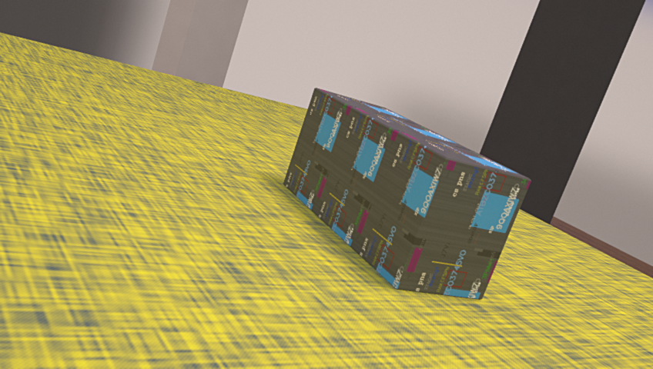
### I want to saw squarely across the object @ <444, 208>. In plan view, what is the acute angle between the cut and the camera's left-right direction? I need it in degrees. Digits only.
31

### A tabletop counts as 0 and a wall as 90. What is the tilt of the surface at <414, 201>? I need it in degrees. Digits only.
90

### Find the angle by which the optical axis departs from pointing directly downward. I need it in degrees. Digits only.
78

